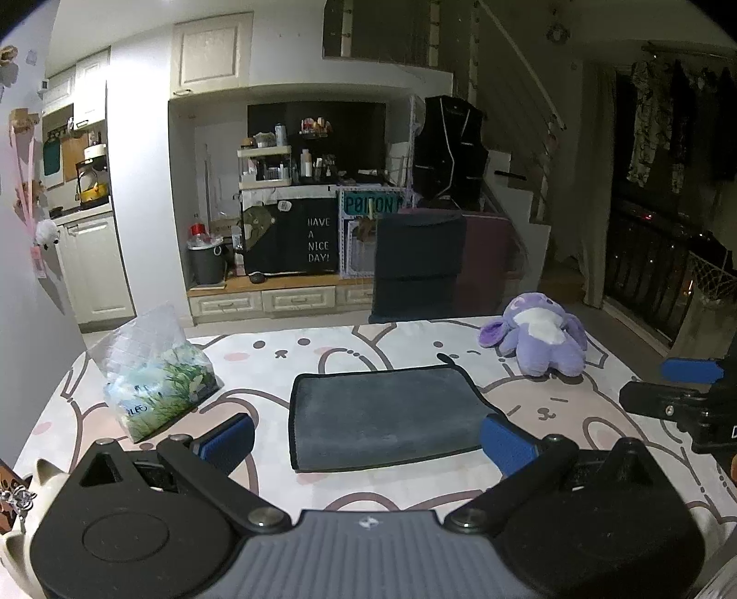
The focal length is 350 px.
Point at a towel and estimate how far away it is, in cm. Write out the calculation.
Pixel: (383, 415)
Opposite edges: (287, 425), (490, 411)
Span in the image = √((490 - 287)² + (425 - 411)²) = 203 px
True span ≈ 28.8 cm
Distance = focal length · true span / span in the image = 350 · 28.8 / 203 = 49.7 cm
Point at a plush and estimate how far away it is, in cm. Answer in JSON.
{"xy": [539, 337], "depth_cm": 58.0}
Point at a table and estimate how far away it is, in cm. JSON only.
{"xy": [461, 479], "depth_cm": 39.9}
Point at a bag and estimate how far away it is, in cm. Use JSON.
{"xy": [157, 373], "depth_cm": 42.4}
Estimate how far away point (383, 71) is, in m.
1.524
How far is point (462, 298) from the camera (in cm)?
216.4
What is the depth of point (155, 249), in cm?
181.4
